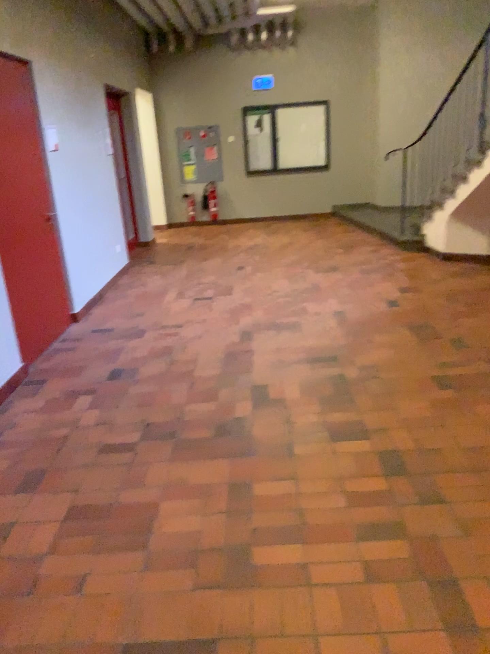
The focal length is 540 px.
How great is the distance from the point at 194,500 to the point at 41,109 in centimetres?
385

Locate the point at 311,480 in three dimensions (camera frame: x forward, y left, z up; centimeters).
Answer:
(247, -31, -73)

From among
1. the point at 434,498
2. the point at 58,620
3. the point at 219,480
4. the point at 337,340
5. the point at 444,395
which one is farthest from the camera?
the point at 337,340

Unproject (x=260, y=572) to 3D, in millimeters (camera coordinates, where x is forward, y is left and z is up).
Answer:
(1960, -59, -912)

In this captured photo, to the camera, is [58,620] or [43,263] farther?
[43,263]

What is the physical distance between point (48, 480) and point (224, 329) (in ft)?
7.13

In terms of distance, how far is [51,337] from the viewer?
4.41 meters

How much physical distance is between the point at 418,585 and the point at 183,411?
5.51ft

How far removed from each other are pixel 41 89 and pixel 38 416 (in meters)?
3.02

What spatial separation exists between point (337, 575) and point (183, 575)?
0.55m

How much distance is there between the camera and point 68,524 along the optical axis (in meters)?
2.28

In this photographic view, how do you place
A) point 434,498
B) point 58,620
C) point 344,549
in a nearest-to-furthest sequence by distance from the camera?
1. point 58,620
2. point 344,549
3. point 434,498

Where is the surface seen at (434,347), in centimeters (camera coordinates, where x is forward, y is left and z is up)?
(387, -136, -20)

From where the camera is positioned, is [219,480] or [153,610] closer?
[153,610]

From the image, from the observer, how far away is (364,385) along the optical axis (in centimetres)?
336

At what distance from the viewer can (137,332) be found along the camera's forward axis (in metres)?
4.57

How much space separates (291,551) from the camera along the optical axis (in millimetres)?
2045

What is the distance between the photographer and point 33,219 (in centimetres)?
424

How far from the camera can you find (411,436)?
9.09 feet

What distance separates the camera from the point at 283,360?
381cm

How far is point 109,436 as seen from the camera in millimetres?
2955

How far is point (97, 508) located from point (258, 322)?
2.52m
